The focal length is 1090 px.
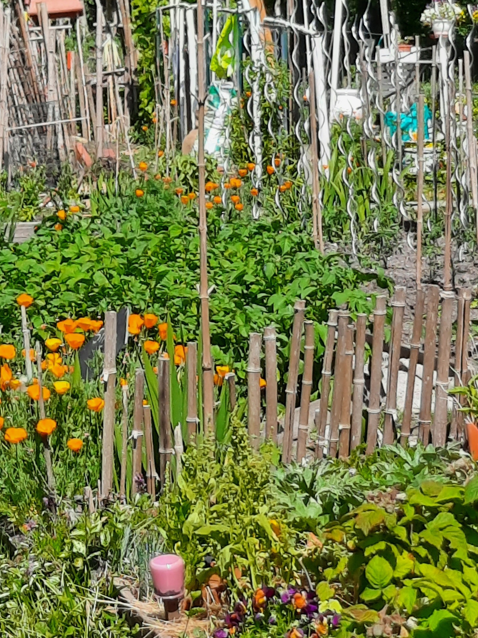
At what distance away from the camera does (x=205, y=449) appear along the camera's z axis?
3572 millimetres

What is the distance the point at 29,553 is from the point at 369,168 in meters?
4.48

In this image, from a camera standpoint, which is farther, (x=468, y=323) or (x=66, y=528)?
(x=468, y=323)

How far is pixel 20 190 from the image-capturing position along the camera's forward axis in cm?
893

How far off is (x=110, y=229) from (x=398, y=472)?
2857 mm

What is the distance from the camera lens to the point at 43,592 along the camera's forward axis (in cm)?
324

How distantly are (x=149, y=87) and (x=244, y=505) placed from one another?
910cm

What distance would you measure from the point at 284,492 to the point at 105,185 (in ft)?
15.3

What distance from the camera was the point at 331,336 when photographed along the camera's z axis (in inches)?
164

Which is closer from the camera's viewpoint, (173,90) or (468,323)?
(468,323)

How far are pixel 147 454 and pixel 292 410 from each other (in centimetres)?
55

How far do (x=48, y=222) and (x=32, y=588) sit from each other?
160 inches

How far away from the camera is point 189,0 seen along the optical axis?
1351cm

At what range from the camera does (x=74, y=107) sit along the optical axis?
420 inches

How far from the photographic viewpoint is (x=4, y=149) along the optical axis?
9.72 meters

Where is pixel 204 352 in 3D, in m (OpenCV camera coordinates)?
(-0.12, 0.11, 3.73)

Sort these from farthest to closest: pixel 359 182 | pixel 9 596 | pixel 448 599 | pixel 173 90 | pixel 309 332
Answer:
pixel 173 90 → pixel 359 182 → pixel 309 332 → pixel 9 596 → pixel 448 599

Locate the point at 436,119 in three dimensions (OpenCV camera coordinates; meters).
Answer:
(1.22, -1.23, 6.75)

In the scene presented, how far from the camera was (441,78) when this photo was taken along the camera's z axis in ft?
22.7

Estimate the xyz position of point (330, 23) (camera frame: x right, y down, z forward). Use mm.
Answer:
(1632, -5266, 19528)

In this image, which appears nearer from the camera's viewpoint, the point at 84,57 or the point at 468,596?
the point at 468,596

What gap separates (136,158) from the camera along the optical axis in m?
9.40

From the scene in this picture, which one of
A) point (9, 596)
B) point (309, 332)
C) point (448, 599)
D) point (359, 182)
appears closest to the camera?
point (448, 599)
